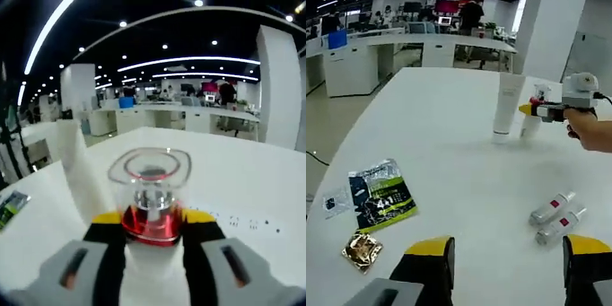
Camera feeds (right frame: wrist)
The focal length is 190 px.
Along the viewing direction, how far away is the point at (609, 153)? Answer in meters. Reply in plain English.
Looking through the camera, the point at (609, 153) is about 0.479 m away.
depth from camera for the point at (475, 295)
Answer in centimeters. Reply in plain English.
The range from the camera to the point at (475, 295) is 21.1 cm.
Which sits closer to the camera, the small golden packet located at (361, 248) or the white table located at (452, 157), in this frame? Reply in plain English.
From the camera's viewpoint, the closer of the small golden packet located at (361, 248) and the white table located at (452, 157) is the small golden packet.
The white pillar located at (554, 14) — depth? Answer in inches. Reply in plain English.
The white pillar located at (554, 14) appears at a camera distance of 72.9 in.
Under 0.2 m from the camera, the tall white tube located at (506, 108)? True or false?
False
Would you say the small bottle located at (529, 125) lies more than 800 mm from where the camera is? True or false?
False
